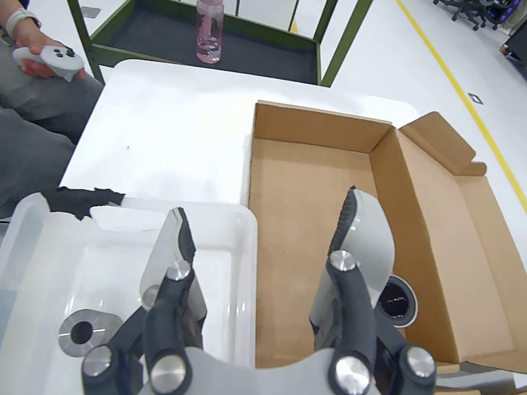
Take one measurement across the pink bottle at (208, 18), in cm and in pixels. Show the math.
Real size ≈ 7.4 cm
Opposite edges: (196, 18), (223, 18)
Size in pixels = 223 − 196 = 27 px
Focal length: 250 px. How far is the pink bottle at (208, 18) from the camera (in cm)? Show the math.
Depth = focal length × real size / size in pixels = 250 × 7.4 / 27 = 68.5 cm
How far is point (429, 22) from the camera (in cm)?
242.7
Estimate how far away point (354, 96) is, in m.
0.486
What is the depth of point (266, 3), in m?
1.520
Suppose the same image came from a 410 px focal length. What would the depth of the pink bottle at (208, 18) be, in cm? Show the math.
Depth = focal length × real size / size in pixels = 410 × 7.4 / 27 = 112.4 cm
